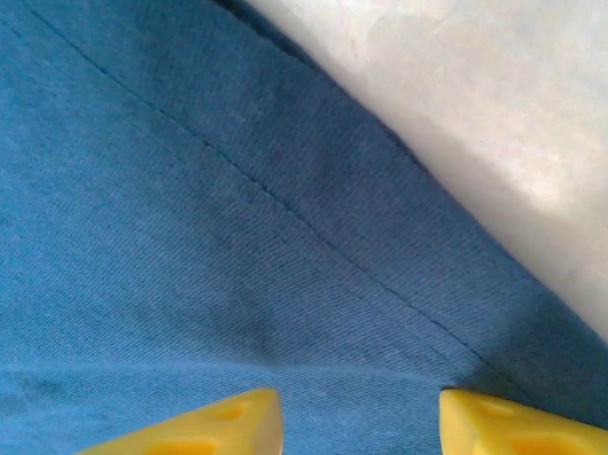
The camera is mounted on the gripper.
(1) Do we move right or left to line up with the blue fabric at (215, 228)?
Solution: Left.
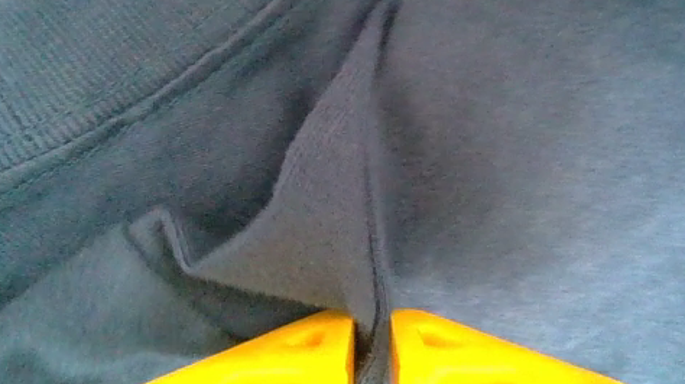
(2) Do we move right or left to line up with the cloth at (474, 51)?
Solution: Right.
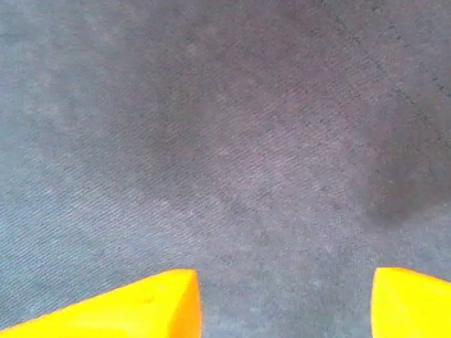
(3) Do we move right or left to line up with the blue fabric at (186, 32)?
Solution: Left.
